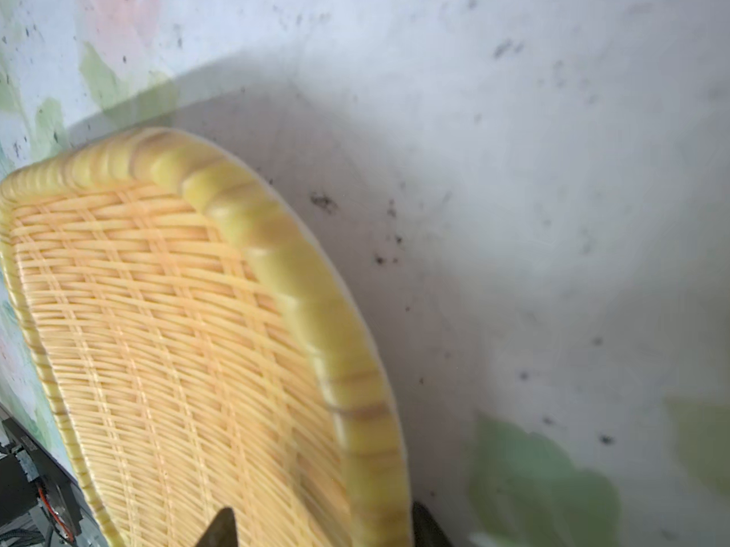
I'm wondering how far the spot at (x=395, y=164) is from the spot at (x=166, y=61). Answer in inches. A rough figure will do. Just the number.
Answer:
3
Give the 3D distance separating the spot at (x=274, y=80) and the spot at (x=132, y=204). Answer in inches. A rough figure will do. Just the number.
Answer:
2
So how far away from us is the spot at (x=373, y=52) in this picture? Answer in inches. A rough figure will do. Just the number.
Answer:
3
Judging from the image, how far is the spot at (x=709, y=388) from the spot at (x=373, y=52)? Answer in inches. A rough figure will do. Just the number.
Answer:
3
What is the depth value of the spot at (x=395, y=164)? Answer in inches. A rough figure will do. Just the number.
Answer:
3
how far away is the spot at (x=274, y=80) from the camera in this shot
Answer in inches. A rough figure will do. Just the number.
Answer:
3
